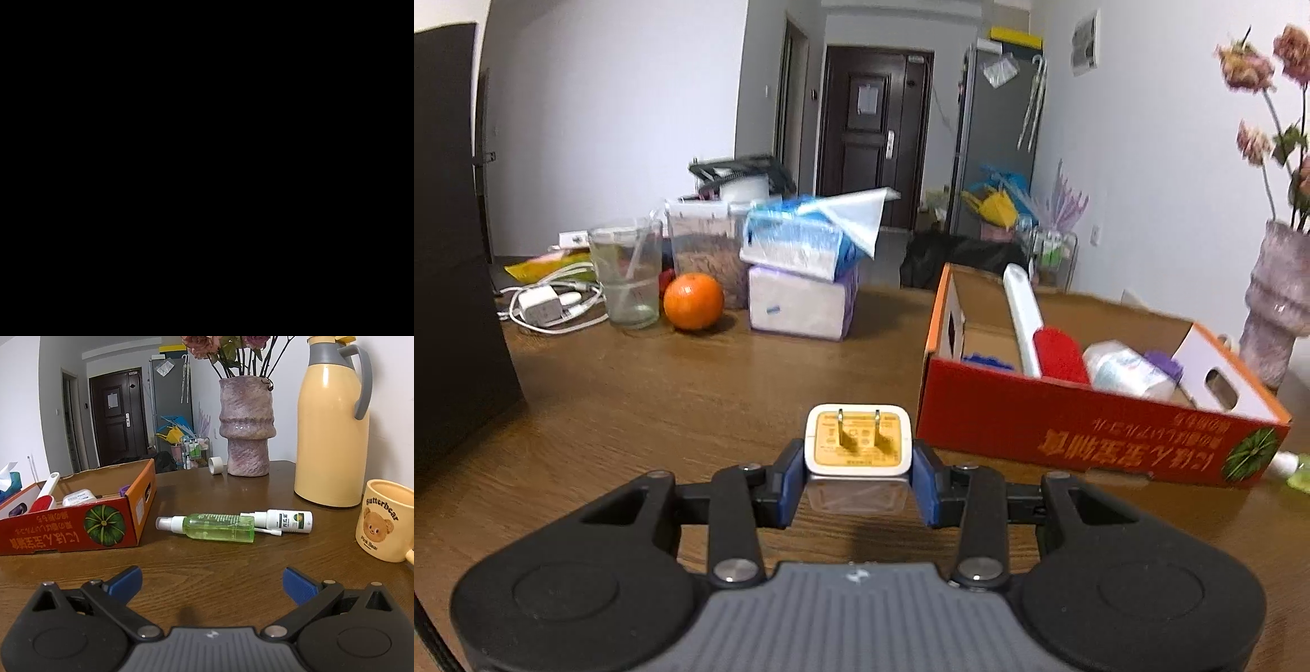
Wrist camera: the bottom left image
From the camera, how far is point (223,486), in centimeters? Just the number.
46.9

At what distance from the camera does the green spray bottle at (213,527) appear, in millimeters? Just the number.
267

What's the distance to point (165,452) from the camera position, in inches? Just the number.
61.5

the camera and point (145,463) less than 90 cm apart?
Yes.

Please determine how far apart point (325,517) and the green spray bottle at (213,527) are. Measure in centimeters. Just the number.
18.6

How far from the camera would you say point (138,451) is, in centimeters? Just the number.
452.4

